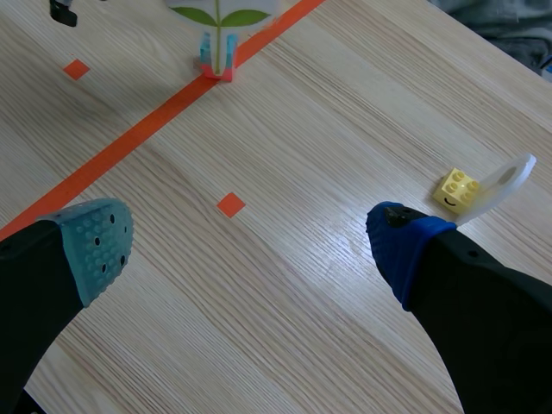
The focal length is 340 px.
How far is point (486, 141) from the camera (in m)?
0.389
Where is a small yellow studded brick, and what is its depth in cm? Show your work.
Location: (457, 190)
Edge pixels: (446, 208), (467, 176)
Apparent size = √((467 − 446)² + (208 − 176)²) = 38 px
True size ≈ 3.9 cm
Depth = focal length × true size ÷ apparent size = 340 × 3.9 ÷ 38 = 34.9 cm
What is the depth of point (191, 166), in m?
0.327
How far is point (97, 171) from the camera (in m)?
0.311
